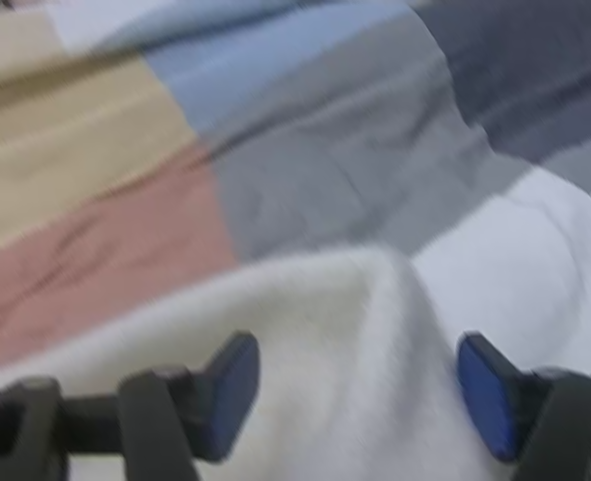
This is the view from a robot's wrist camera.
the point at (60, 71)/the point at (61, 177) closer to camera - The point at (61, 177).
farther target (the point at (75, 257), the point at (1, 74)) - The point at (1, 74).
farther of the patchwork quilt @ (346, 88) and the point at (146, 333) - The patchwork quilt @ (346, 88).
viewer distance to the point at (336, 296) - 17.7 cm.
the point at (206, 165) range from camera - 37.7 cm.
